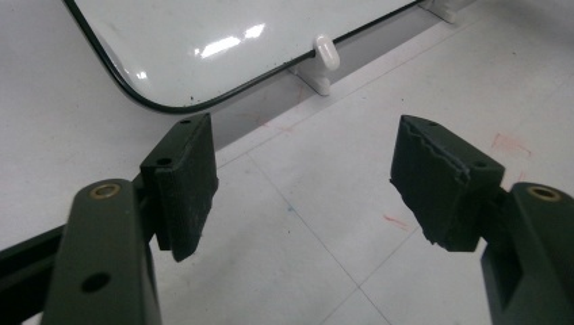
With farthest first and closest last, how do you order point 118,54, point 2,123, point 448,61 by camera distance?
point 448,61 → point 2,123 → point 118,54

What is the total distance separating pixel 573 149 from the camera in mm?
206

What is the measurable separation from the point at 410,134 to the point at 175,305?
0.380 ft

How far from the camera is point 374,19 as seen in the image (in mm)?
205

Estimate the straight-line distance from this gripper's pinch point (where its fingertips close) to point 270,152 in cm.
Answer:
6.7

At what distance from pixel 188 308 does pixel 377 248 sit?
0.305ft

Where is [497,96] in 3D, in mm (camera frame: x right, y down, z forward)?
(164, -51, 227)

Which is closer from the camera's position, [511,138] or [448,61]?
[511,138]

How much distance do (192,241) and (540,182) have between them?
0.709 feet

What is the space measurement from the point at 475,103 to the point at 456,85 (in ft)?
0.066

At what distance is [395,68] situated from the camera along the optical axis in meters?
0.230

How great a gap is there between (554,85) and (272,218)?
265 mm

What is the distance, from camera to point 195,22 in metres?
0.144

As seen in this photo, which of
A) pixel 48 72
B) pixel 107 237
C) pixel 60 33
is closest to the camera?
pixel 107 237

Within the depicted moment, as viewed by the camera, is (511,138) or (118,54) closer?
(118,54)

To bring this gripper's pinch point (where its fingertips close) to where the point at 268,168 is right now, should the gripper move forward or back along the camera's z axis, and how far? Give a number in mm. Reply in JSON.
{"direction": "forward", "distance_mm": 59}

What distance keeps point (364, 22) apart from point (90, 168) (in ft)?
0.628

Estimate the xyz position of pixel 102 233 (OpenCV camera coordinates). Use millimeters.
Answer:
(-39, 15, 61)

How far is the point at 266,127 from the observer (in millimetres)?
182

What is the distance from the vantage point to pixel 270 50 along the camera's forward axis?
165 mm

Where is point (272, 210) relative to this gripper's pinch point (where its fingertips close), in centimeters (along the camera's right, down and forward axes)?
(-1.2, 3.0, 4.6)

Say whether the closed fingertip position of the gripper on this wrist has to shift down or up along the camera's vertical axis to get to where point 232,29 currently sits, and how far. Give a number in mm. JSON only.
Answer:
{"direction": "up", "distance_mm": 65}

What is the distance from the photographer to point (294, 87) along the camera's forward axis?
0.673 ft

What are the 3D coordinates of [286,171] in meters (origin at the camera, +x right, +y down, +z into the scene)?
(0.000, 0.005, 0.168)

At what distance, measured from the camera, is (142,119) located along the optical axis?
175mm

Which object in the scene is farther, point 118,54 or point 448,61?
point 448,61

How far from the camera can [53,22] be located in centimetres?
21.1
